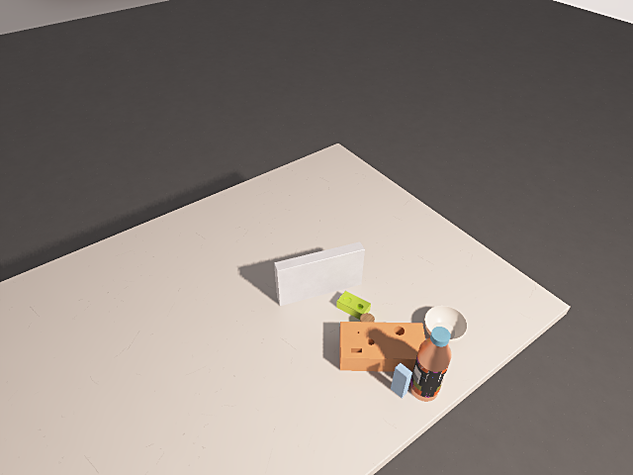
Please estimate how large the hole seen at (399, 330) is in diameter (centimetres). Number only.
2

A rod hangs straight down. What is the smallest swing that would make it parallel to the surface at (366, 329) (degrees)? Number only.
90

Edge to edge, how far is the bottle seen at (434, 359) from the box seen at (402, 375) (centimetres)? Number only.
1

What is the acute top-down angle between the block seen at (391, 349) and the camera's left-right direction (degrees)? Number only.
1

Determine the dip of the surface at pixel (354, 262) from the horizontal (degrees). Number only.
90

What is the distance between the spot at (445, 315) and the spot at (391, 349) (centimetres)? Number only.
17

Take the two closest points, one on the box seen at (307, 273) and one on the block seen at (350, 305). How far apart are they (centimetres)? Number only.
2

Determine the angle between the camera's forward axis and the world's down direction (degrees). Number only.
46

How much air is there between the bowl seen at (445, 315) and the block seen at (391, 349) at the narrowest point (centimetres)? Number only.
1

